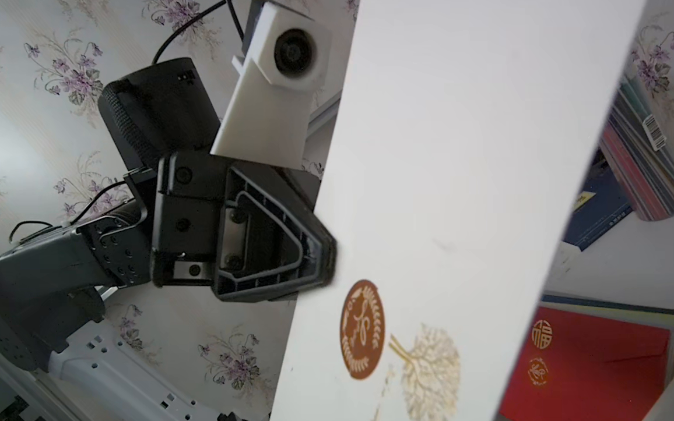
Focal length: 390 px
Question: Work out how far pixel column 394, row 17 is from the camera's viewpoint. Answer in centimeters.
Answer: Its depth is about 12.5cm.

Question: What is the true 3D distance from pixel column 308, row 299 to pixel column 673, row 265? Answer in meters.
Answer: Close to 0.454m.

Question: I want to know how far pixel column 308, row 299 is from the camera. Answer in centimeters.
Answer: I'd estimate 15.8cm.

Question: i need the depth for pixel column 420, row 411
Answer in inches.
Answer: It's about 3.5in away.

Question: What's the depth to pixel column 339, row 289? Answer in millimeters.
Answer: It's roughly 137mm from the lens.

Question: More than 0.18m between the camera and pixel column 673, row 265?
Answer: yes

